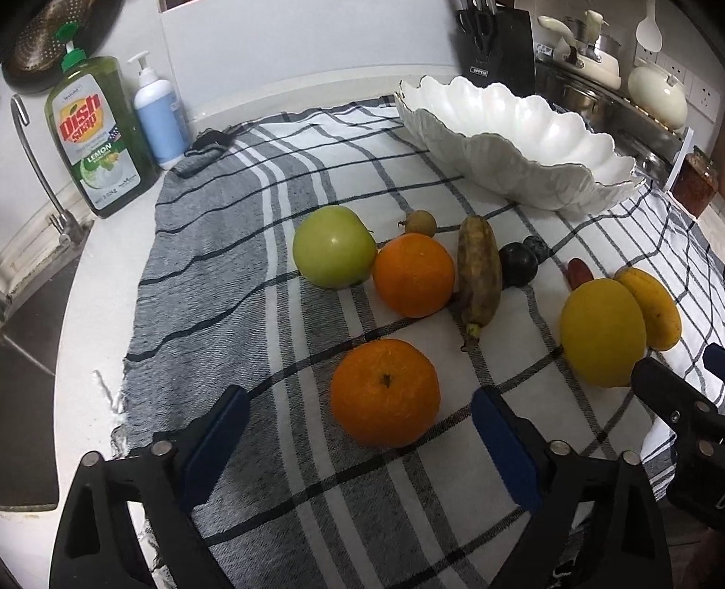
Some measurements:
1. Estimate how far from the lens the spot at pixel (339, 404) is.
109 mm
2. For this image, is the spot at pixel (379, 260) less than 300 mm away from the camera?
yes
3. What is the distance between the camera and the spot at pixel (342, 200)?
234 mm
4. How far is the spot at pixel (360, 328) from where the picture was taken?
162 mm
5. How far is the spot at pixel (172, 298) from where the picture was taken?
174 mm
